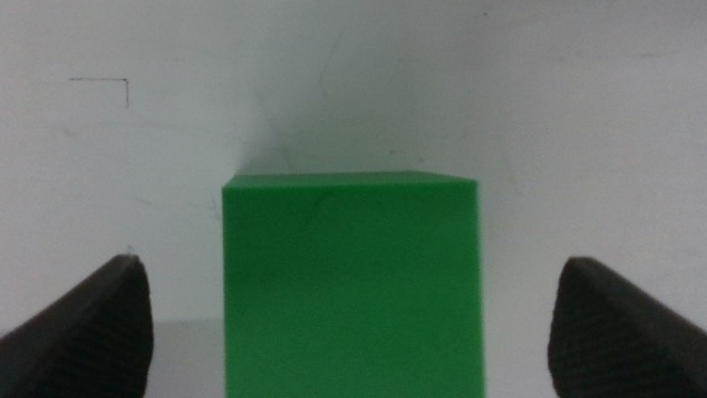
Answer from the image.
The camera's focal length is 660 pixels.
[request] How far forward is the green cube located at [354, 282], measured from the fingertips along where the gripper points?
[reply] 13mm
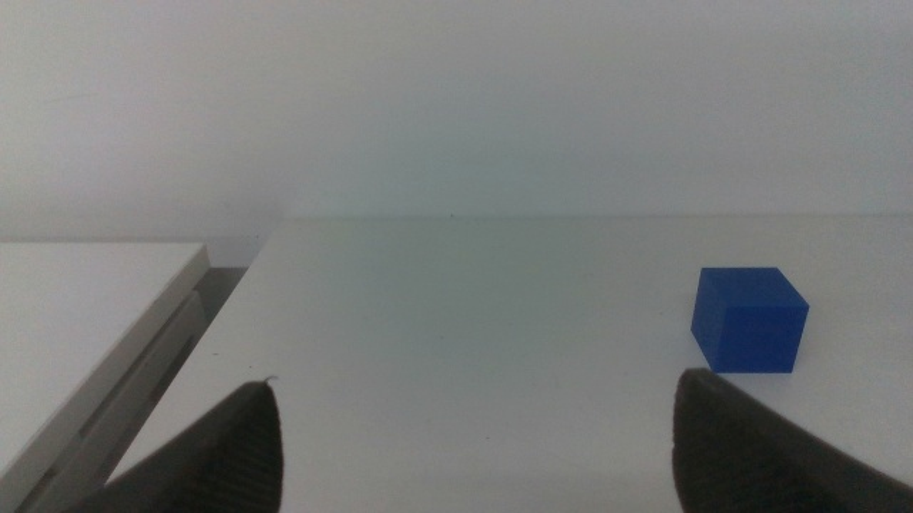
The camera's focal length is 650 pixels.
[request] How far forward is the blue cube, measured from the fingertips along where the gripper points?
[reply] 253mm
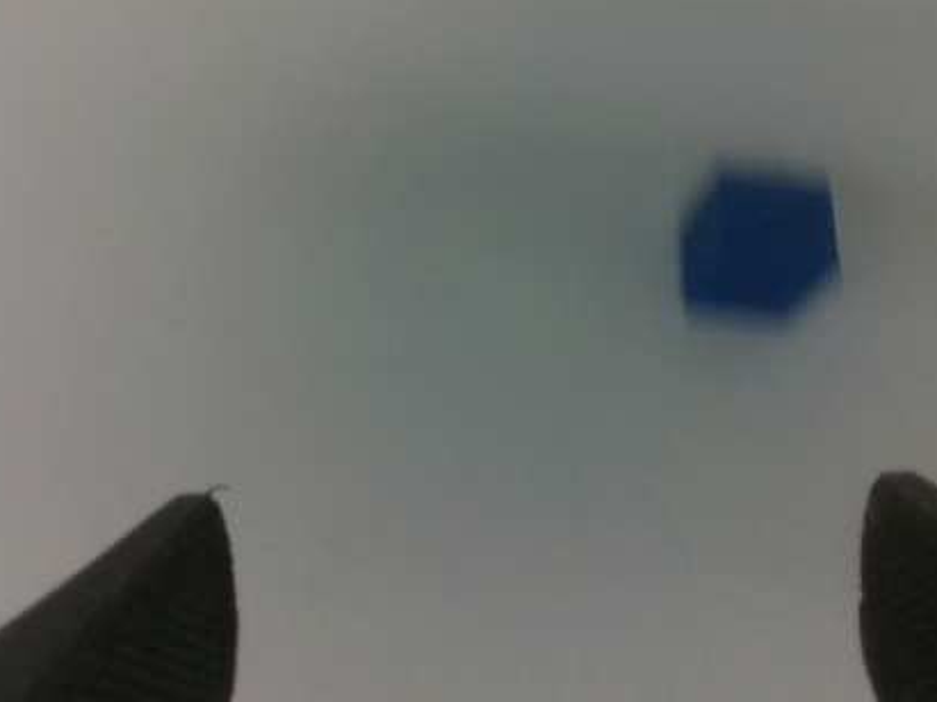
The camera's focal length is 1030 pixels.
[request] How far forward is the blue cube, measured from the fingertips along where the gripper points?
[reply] 309mm
